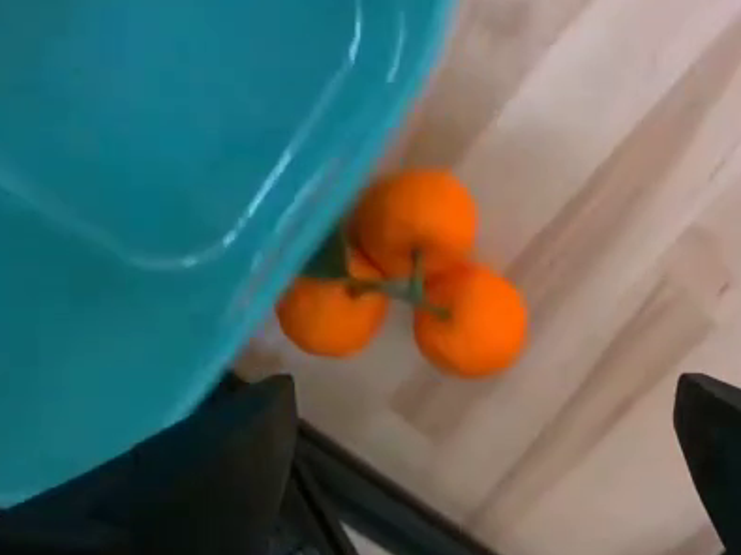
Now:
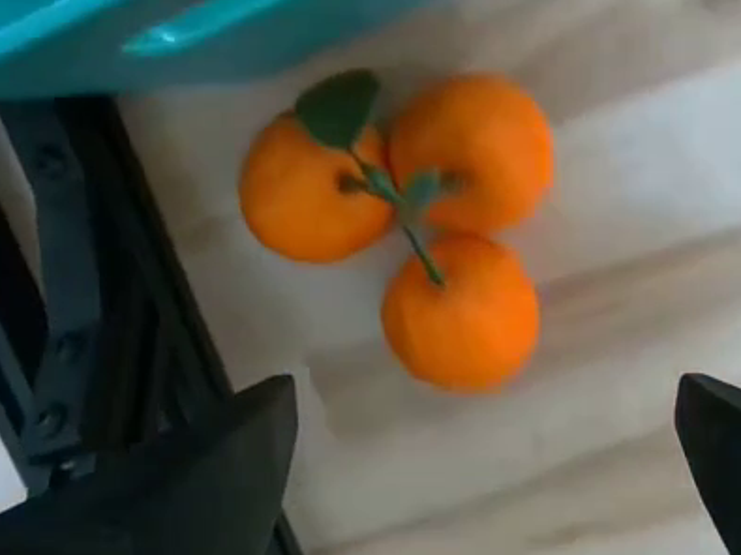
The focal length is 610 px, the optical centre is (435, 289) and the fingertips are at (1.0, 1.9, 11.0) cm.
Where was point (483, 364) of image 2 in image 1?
[501, 346]
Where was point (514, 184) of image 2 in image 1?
[456, 234]
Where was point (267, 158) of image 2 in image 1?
[298, 304]
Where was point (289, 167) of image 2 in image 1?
[316, 302]
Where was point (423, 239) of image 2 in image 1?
[419, 294]
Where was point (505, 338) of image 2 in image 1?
[507, 322]
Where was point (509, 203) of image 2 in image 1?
[459, 245]
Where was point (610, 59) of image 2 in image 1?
[464, 105]
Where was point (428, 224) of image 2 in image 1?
[416, 281]
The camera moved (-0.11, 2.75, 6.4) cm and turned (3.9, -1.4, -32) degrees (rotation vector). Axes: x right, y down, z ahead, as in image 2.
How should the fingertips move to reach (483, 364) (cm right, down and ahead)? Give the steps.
Same point in image 1: (501, 346)
Lens distortion: small
Corrected for the turn = (501, 346) rotated by (-3.9, 1.4, 32) degrees = (464, 417)
Shift in y = 417 - 364 = 53 px
Pixels from centre = 417 - 289 = 128 px
Depth = (focal length * move down - pixels from centre * move ahead) / shift = (610 * 2.75 - 128 * 6.4) / 53 = (1677.5 - 819.2) / 53 = 858.3 / 53 = 16.2 cm
Right of the camera = (x - centre x) * depth / focal length = (483 - 435) * 16.2 / 610 = 1.3 cm
Down from the camera = (y - centre y) * depth / focal length = (364 - 289) * 16.2 / 610 = 2.0 cm
Offset = (right, down, depth) - fingertips = (1.3, 2.0, 16.2) - (1.0, 1.9, 11.0) = (0.3, 0.1, 5.2) cm
Would closing now pinch that exact spot? no
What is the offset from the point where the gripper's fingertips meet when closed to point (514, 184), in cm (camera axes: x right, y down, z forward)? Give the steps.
Same point in image 1: (456, 234)
Lens distortion: small
Corrected for the turn = (456, 234) rotated by (-3.9, 1.4, 32) degrees = (485, 297)
Shift in y = 297 - 184 = 113 px
Pixels from centre = 297 - 289 = 8 px
Depth = (focal length * move down - pixels from centre * move ahead) / shift = (610 * 2.75 - 8 * 6.4) / 113 = (1677.5 - 51.2) / 113 = 1626.3 / 113 = 14.4 cm
Right of the camera = (x - centre x) * depth / focal length = (514 - 435) * 14.4 / 610 = 1.9 cm
Down from the camera = (y - centre y) * depth / focal length = (184 - 289) * 14.4 / 610 = -2.5 cm
Offset = (right, down, depth) - fingertips = (1.9, -2.5, 14.4) - (1.0, 1.9, 11.0) = (0.9, -4.4, 3.4) cm
Would closing now pinch that exact spot? no
